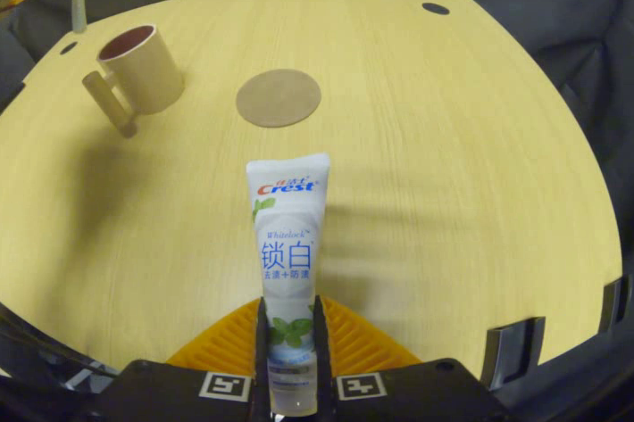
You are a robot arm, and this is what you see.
### How wide is the coaster, for grasping purposes?
[A] 1.1 inches [B] 3.5 inches [C] 0.6 inches [D] 1.9 inches
B

### The cup and the toothpaste: which of them is farther from the lens?
[A] the cup [B] the toothpaste
A

### Next: the desk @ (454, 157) or the coaster, which is closer to the camera?
[A] the coaster [B] the desk
B

